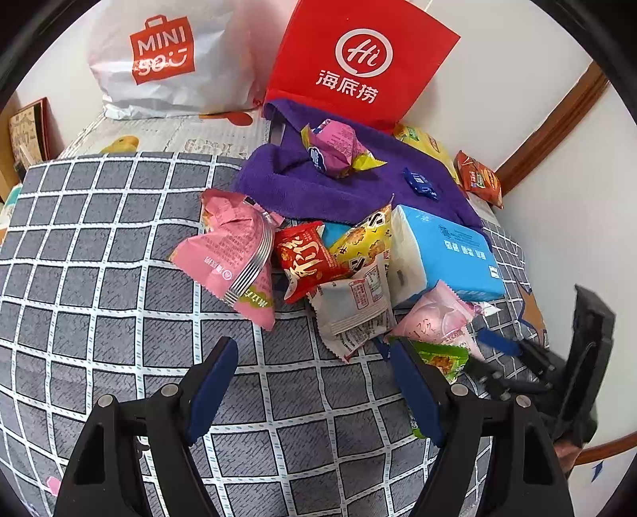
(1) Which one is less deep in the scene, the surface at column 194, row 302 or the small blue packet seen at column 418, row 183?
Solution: the surface at column 194, row 302
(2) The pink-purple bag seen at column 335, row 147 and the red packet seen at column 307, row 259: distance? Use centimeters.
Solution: 13.0 cm
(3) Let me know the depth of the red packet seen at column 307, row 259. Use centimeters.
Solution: 18.1 cm
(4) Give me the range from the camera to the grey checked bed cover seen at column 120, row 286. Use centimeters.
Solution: 14.0 cm
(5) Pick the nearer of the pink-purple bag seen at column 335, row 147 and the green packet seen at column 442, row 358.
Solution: the green packet
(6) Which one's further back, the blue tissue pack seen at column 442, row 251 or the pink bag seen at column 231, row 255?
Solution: the blue tissue pack
